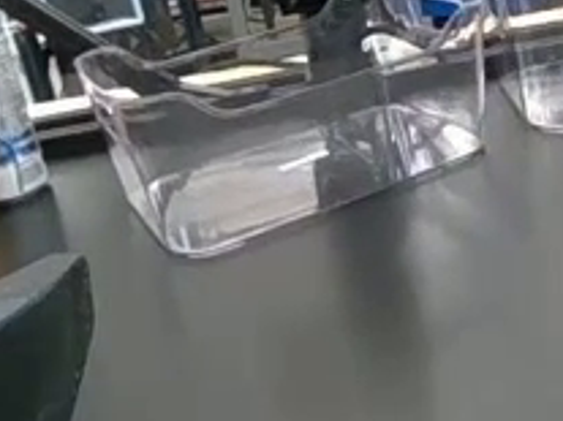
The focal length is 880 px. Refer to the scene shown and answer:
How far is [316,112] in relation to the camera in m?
0.52

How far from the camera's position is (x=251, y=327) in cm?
45.0

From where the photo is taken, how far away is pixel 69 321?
103 mm

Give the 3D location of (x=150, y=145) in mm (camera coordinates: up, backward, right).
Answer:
(37, -496, -72)

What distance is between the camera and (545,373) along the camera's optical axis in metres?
0.37

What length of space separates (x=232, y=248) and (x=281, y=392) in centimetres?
15.0

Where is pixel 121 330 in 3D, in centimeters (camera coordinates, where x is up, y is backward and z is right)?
(-6.2, -47.5, -8.3)

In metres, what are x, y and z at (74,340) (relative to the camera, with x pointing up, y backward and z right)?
(-0.015, -0.105, -0.024)

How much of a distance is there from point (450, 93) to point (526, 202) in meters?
0.09

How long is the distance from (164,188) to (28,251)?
0.13m

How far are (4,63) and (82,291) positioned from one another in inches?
22.86

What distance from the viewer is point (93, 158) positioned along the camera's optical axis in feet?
2.39

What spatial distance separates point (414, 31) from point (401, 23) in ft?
0.05

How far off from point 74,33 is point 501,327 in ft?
1.52

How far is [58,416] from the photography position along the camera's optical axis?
101 mm

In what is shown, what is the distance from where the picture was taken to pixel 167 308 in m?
0.48

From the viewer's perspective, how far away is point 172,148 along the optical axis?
1.644 ft

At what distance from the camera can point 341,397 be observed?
1.259 feet
